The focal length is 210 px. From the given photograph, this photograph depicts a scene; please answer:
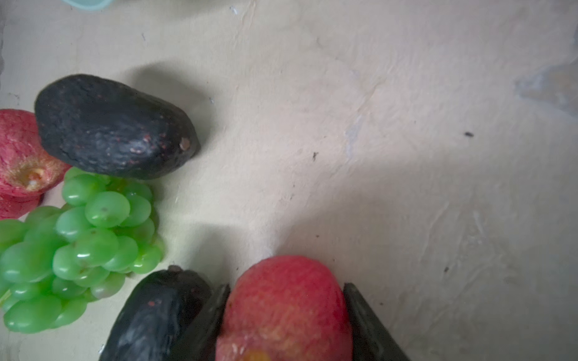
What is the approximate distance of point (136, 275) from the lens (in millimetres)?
157

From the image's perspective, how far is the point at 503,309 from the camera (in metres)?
0.088

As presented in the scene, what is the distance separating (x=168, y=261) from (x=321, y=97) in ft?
0.467

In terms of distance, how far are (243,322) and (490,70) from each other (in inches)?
5.33

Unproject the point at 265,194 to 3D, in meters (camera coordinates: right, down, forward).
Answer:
(-0.013, 0.007, 0.122)

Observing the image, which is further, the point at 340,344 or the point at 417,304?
the point at 417,304

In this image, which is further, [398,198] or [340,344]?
[398,198]

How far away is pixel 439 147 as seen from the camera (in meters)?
0.096

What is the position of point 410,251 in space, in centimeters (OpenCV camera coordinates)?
(5.7, 3.1, 9.9)

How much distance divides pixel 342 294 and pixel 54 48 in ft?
1.005

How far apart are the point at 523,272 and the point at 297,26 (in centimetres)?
14.9

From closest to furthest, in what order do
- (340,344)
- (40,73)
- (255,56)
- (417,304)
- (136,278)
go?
(340,344) < (417,304) < (255,56) < (136,278) < (40,73)

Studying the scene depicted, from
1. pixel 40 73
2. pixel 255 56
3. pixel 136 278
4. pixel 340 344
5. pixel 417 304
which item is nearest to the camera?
pixel 340 344

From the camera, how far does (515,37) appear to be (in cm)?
8.7

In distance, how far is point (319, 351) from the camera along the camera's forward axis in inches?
2.68

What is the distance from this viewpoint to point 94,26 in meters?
0.174

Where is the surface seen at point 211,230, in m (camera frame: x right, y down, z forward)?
(-0.050, 0.030, 0.134)

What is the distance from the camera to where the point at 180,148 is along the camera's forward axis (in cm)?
11.1

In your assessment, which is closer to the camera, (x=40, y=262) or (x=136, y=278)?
(x=40, y=262)

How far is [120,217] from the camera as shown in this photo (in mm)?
111

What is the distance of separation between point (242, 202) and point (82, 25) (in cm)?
21.1

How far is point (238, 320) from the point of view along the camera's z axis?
72mm

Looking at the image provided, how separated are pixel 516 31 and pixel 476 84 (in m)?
0.023
